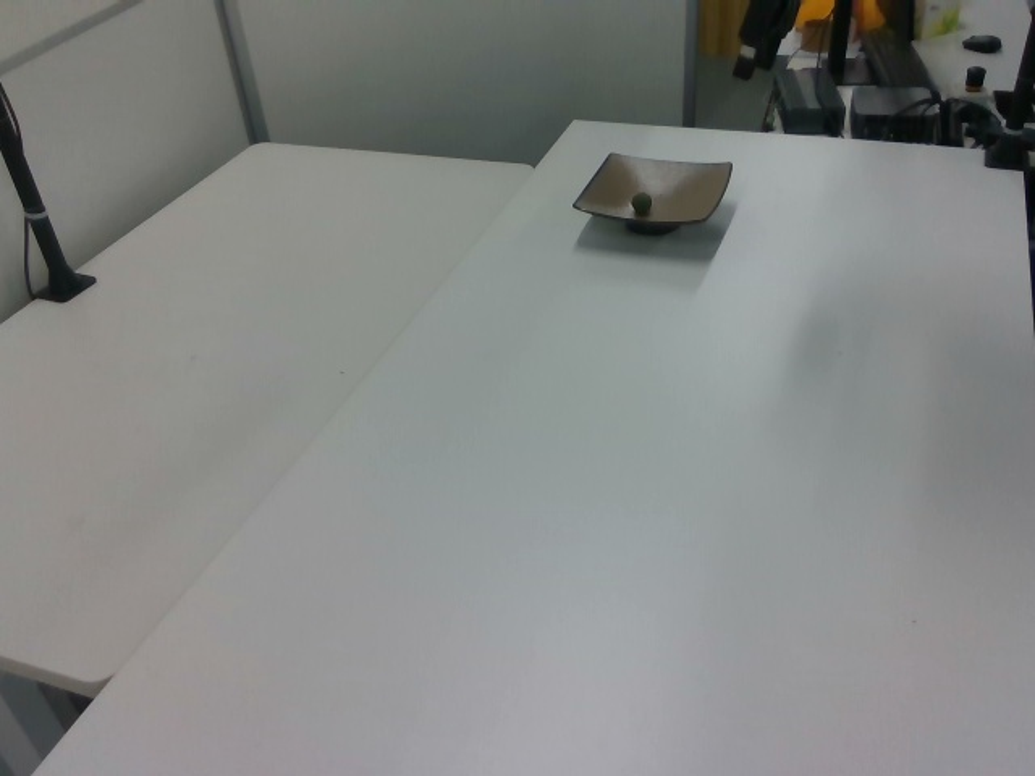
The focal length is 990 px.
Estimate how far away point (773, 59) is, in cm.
121.0
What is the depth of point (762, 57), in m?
1.215
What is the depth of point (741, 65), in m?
1.135
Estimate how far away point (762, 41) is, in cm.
111.4
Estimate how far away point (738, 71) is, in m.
1.139
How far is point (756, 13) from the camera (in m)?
1.090
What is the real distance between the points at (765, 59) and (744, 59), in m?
0.101
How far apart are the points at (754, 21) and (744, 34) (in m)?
0.033
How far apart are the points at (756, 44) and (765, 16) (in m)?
0.030
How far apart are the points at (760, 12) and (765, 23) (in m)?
0.013
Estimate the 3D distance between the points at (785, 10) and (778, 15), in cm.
1.0
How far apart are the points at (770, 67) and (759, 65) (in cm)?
1.4
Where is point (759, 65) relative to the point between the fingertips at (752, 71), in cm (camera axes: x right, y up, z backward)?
1.6, 1.9, -3.5
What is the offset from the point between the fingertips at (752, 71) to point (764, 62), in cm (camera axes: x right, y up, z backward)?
2.1, 2.2, -3.1
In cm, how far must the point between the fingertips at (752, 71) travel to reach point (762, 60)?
4.4
